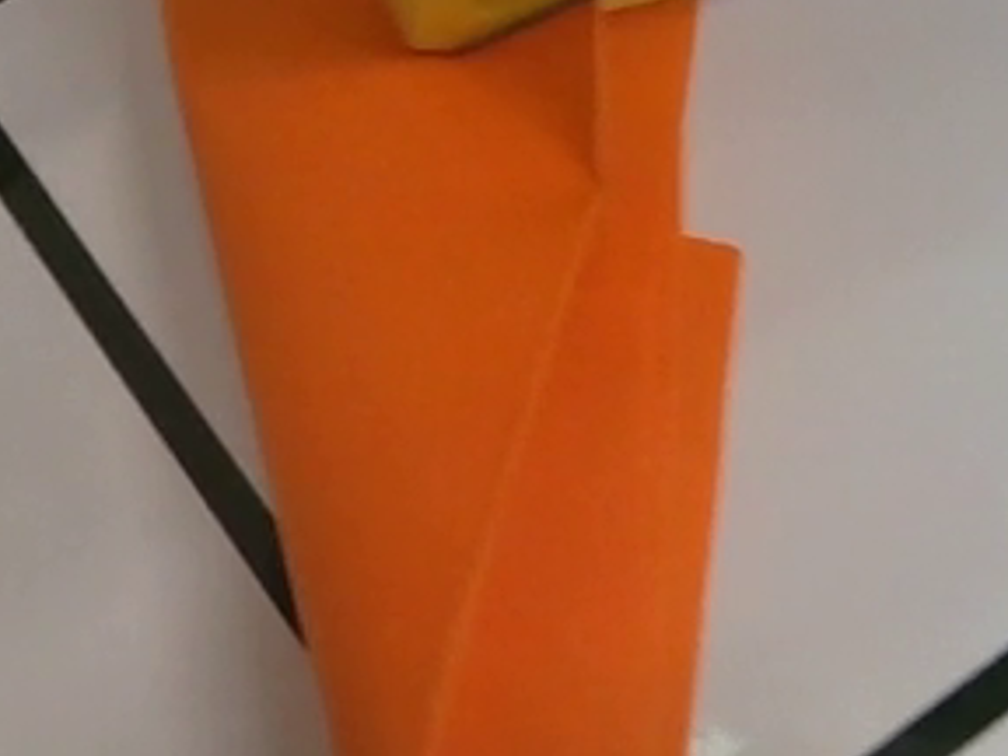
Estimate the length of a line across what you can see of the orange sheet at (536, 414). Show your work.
Real span ≈ 3.7 cm
Edge pixels: (272, 469), (721, 376)
Apparent span = sqrt((721 - 272)^2 + (469 - 376)^2) = 459 px
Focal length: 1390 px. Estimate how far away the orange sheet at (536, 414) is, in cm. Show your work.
Depth = focal length * real span / apparent span = 1390 * 3.7 / 459 = 11.2 cm
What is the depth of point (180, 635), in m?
0.109
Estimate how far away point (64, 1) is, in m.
0.127
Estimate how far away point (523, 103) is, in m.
0.106
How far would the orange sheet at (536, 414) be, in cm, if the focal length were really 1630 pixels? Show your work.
Depth = focal length * real span / apparent span = 1630 * 3.7 / 459 = 13.1 cm
